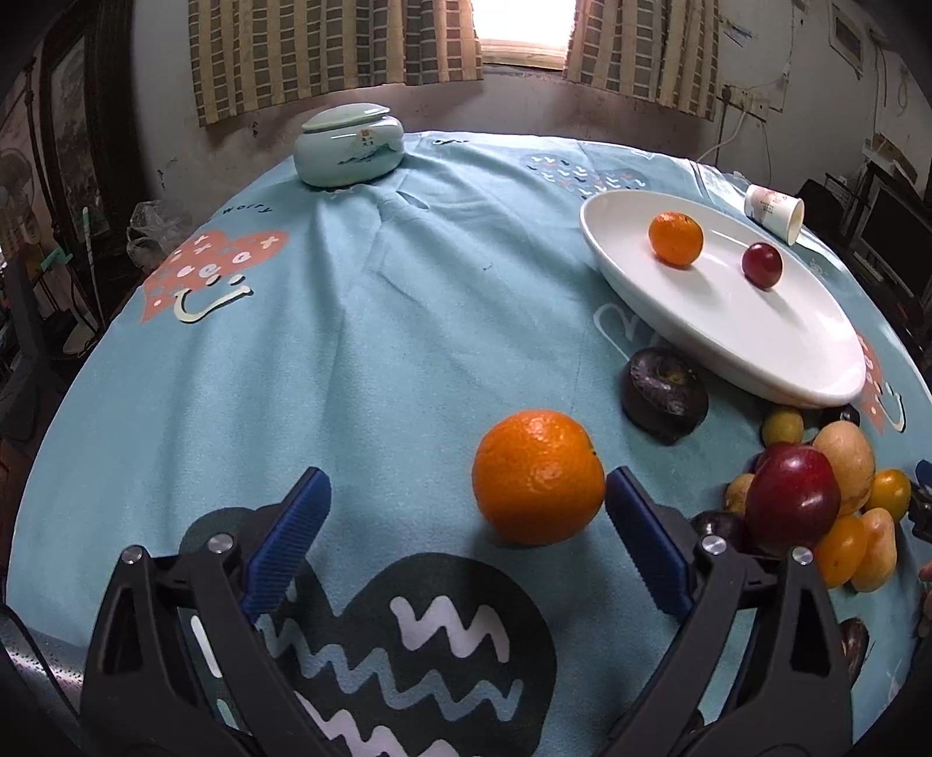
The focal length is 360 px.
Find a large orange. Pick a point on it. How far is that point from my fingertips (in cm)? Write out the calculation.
Where the fingertips would meet: pixel (464, 462), depth ≈ 13.1 cm
Large orange: pixel (537, 478), depth ≈ 9.4 cm
Forward = object depth − fingertip depth = 9.4 − 13.1 = -3.7 cm
Right of the fingertips ≈ 2.0 cm
Down from the fingertips ≈ -0.5 cm
Straight-line distance = √(forward² + right² + down²) = √((-3.7)² + 2.0² + (-0.5)²) = 4.2 cm
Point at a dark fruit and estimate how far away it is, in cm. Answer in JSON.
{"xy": [664, 393], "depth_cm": 13.6}
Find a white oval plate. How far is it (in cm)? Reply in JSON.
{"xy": [758, 344], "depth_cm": 18.0}
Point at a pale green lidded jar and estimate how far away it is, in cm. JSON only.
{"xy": [348, 152], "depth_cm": 32.0}
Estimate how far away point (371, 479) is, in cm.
13.2
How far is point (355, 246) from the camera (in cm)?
24.7
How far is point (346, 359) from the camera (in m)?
0.17
